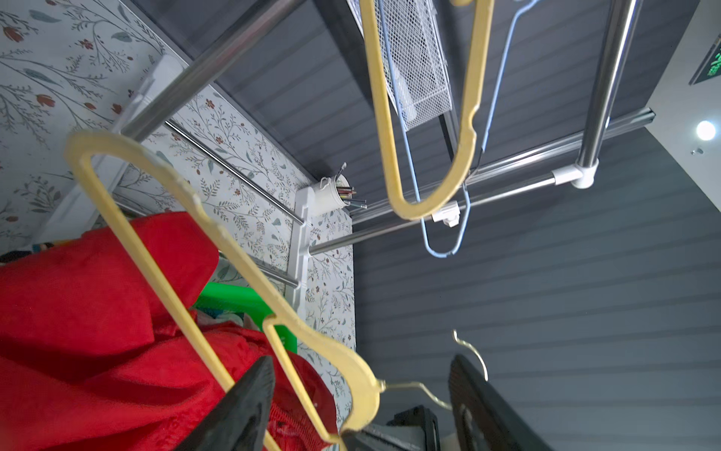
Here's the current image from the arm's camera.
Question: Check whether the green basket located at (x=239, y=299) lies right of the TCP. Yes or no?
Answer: no

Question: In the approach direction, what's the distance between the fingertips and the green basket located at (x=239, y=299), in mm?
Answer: Close to 225 mm.

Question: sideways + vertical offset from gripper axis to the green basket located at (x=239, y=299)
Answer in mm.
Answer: You'd move 179 mm left and 173 mm down.

